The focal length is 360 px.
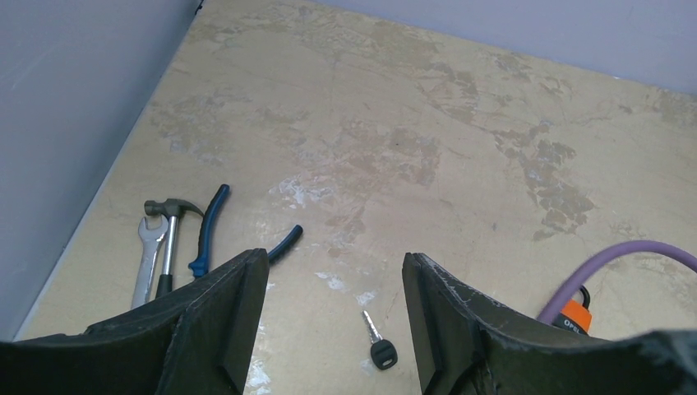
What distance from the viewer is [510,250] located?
0.446 m

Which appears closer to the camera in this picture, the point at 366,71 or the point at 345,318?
the point at 345,318

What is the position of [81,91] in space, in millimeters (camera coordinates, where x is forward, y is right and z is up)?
(389, -301, 119)

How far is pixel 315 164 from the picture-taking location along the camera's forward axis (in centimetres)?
46.1

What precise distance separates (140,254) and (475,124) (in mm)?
468

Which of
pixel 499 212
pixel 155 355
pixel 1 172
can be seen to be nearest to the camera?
pixel 155 355

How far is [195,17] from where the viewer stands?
1.783ft

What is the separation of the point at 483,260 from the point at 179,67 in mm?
489

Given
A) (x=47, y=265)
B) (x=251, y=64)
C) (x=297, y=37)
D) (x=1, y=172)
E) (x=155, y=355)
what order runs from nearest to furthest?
1. (x=155, y=355)
2. (x=1, y=172)
3. (x=47, y=265)
4. (x=251, y=64)
5. (x=297, y=37)

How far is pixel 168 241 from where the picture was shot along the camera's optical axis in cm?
38.6

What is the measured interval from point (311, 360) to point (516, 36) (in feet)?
1.902

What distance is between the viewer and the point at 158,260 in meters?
0.381

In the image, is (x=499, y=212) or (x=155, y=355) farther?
(x=499, y=212)

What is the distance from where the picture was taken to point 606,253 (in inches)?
18.21

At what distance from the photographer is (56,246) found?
0.383 meters

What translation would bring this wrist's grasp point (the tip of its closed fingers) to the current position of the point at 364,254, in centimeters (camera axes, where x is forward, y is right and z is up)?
(27.2, 2.1, -4.1)

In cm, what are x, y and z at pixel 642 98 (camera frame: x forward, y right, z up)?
(59.4, 49.0, 17.0)

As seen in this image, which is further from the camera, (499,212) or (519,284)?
(499,212)

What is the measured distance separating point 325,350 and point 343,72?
38.5cm

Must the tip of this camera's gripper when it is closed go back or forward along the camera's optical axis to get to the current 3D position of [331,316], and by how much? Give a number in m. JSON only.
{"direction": "forward", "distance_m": 0.238}

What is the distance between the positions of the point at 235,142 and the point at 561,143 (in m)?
0.472

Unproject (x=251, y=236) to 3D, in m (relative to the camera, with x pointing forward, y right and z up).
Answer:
(0.411, -0.118, -0.044)

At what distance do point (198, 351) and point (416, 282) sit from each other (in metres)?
0.071

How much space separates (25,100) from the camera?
1.074ft

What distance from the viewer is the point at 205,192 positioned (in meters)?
0.427

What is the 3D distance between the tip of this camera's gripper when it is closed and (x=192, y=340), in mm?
75

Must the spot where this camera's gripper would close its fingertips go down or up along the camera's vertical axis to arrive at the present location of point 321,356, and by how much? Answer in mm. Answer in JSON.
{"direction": "down", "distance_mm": 140}
